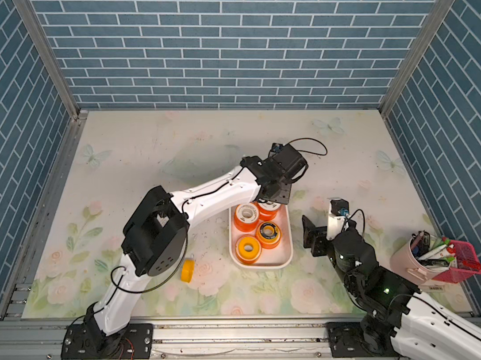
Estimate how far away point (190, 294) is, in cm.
82.2
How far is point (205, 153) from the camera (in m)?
1.133
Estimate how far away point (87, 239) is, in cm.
91.1
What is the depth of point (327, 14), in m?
0.980
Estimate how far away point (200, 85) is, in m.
1.186
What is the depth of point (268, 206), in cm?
92.6
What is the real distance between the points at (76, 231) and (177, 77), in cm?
59.4
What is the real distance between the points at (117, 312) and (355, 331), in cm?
54.8
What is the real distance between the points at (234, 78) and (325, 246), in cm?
66.0
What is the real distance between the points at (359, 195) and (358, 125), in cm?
30.8
